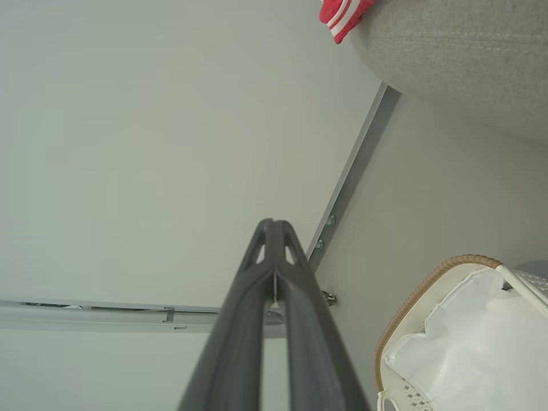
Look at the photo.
- Okay, the point at (x=160, y=111) versus the point at (x=482, y=298): which one's closer to the camera? Use a full sentence.
- Of the point at (x=160, y=111) and the point at (x=482, y=298), nearest the camera position is the point at (x=482, y=298).
- Looking at this photo, what's the depth of the point at (x=358, y=75)? I need it in inches. No need to be exact. Use a full sentence.
- From the lens, the point at (x=358, y=75) is about 27 in away.
- From the camera, how far is the point at (x=141, y=299)? I need it in inches. No need to be exact. Use a full sentence.
- As far as I can tell, the point at (x=141, y=299) is 37 in from the camera.
- Compare the point at (x=453, y=25) with the point at (x=77, y=141): which one is closer to the camera? Use a full sentence.
- Checking the point at (x=453, y=25) against the point at (x=77, y=141), the one with less depth is the point at (x=453, y=25).
- Let me know the depth of the point at (x=403, y=258). I need it in inches. No need to be exact. Use a full sentence.
- The distance between the lens and the point at (x=403, y=258) is 26 in.
- Measure how far the point at (x=453, y=25) and the point at (x=403, y=258) are from each other. I need it in inches. No need to be exact. Use a full sentence.
- Between the point at (x=453, y=25) and the point at (x=403, y=258), the distance is 22 in.
- The point at (x=358, y=75) and the point at (x=160, y=111): distance? I need it in inches. No need to be exact. Use a full sentence.
- The 3D distance between the point at (x=358, y=75) and the point at (x=160, y=111) comes to 19 in.
